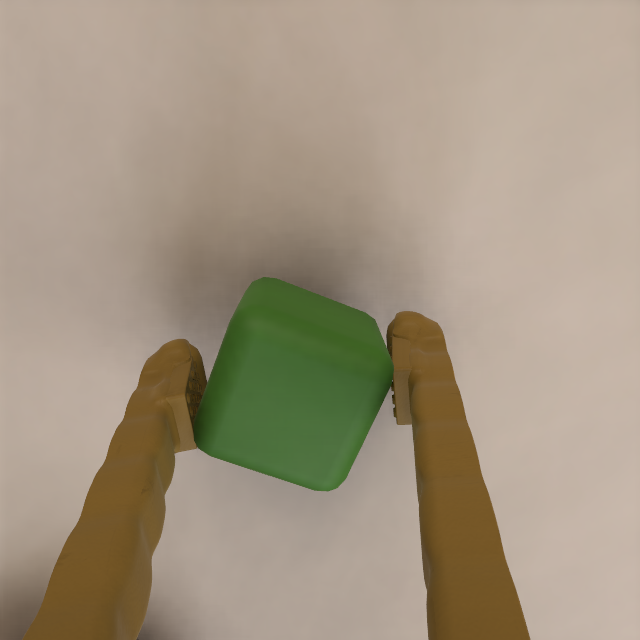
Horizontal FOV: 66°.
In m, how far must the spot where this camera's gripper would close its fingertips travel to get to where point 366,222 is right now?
0.057

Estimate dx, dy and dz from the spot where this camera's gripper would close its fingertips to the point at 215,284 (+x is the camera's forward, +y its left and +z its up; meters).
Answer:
(0.015, 0.032, 0.028)

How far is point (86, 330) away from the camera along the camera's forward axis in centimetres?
19.2

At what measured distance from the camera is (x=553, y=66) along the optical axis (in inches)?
6.56

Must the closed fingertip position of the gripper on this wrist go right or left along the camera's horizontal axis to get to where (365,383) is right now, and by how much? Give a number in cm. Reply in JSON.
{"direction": "right", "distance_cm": 2.0}

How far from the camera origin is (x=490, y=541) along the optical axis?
7.5 cm

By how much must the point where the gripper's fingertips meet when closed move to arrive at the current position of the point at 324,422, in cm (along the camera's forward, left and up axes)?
(-4.0, -1.0, -1.3)

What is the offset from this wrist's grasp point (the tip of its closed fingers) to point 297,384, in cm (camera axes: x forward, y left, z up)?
(-4.4, -0.2, -0.3)

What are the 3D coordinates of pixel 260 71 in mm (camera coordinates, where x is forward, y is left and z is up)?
(166, 20, 84)

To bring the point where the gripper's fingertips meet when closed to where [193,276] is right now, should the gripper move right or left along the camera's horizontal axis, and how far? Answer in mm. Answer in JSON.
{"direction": "left", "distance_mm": 40}

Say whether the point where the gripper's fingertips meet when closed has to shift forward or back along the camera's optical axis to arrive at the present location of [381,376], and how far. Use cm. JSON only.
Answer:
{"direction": "back", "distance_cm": 4.3}

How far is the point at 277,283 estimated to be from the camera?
15.5 cm

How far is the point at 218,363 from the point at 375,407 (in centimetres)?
4.4

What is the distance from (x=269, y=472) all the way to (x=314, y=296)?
0.183ft

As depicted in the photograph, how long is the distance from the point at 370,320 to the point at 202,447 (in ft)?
0.212

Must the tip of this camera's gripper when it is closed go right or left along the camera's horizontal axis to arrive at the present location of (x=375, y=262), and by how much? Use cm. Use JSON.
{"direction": "right", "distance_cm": 2.9}

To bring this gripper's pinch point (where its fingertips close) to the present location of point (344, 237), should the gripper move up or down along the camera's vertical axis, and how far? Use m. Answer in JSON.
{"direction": "up", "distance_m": 0.045}

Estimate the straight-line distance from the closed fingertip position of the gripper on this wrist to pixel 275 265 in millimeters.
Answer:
38

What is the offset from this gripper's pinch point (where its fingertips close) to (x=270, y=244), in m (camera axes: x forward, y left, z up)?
(0.011, 0.010, 0.042)

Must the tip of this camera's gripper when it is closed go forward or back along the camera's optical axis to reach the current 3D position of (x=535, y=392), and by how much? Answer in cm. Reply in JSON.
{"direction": "forward", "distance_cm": 3.1}
